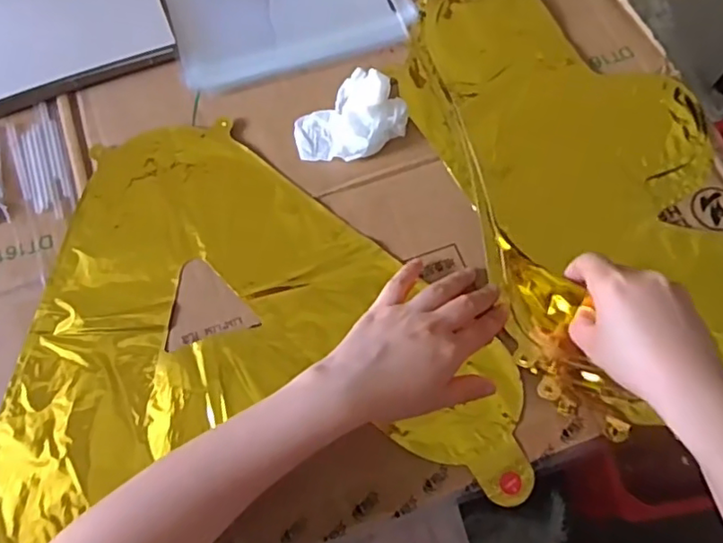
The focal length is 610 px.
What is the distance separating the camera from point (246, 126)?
1.720ft

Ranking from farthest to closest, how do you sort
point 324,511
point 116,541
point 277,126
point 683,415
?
point 277,126 → point 324,511 → point 683,415 → point 116,541

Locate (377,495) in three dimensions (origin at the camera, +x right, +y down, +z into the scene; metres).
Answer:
(0.011, 0.157, 0.425)

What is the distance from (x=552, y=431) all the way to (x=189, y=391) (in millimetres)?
263

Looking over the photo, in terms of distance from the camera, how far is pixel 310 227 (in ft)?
1.600

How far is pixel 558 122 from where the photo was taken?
50.7 centimetres

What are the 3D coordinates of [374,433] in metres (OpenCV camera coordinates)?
(0.009, 0.116, 0.437)

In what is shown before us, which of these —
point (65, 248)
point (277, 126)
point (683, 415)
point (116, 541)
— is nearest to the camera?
point (116, 541)

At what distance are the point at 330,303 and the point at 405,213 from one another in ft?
0.323

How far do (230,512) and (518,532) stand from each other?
0.970 metres

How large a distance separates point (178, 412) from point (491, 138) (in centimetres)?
33.0

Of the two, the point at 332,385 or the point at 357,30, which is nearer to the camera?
the point at 332,385

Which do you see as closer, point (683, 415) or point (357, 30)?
point (683, 415)

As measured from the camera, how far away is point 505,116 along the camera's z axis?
0.519 meters

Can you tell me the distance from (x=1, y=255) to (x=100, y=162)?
11.0cm

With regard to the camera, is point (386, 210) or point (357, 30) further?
point (357, 30)

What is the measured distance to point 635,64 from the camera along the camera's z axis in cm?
56.1

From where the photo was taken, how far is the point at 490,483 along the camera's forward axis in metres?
0.431

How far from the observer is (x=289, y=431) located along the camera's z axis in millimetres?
366

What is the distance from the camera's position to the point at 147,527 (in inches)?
12.92

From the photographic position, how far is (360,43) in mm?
561

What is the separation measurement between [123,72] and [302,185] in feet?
0.654

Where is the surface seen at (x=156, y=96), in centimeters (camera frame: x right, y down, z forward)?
(-18.2, -15.5, 53.3)
